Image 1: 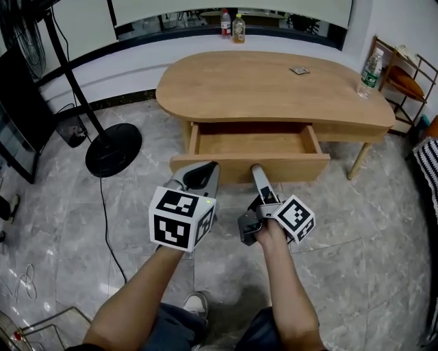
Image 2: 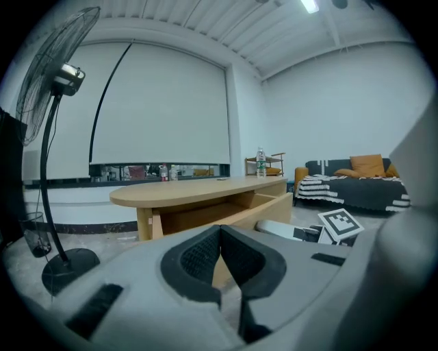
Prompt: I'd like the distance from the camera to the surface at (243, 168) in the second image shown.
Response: Approx. 1.48 m

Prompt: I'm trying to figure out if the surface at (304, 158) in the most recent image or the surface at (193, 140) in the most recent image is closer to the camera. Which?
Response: The surface at (193, 140) in the most recent image

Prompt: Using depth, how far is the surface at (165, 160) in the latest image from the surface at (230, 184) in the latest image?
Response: Approx. 0.92 m

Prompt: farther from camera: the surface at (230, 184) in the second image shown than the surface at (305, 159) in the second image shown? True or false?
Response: False

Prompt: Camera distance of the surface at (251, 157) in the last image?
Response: Approx. 1.57 m

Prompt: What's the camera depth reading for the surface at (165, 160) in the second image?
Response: Approx. 1.05 m

